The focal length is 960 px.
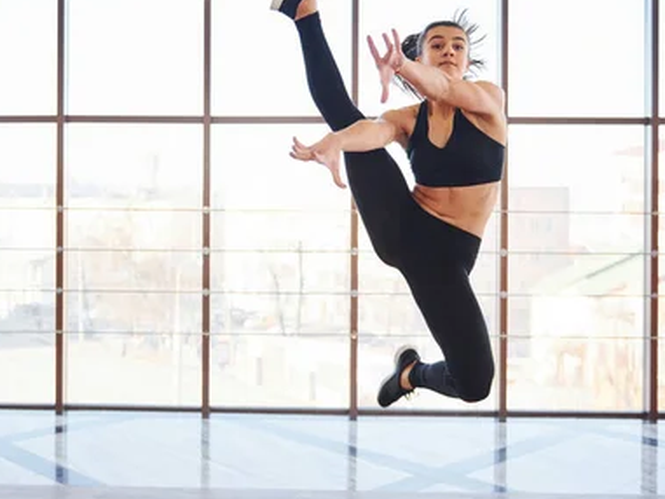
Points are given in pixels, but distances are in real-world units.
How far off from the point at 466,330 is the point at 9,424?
3598mm

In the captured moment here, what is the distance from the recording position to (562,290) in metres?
5.75

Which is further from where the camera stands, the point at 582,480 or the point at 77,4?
the point at 77,4

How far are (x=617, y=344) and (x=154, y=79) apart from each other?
3175mm

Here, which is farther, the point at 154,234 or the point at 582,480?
the point at 154,234

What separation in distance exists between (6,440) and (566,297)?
327 cm

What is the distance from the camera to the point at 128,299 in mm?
5792

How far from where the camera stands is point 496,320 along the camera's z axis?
18.7 ft

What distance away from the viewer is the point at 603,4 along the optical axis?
572 cm

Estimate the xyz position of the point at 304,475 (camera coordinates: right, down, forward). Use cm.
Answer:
(-13, 104, 443)

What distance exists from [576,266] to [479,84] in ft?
10.6

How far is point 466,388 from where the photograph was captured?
8.97 ft

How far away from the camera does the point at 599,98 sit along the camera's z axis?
5727 millimetres

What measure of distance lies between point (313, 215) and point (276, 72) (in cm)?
87

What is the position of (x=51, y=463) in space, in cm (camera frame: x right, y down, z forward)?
(-135, 103, 459)

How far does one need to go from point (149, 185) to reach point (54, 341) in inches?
42.8

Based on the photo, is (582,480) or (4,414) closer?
(582,480)

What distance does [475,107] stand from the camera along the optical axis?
271 cm

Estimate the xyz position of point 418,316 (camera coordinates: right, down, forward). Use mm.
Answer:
(505, 397, 5719)

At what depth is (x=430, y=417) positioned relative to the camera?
580 centimetres

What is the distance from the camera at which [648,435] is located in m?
5.42
